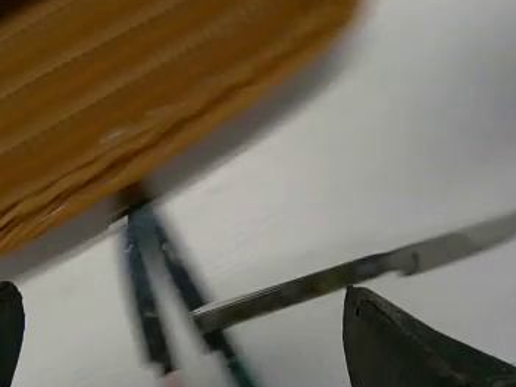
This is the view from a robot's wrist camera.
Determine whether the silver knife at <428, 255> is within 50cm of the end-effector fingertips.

yes

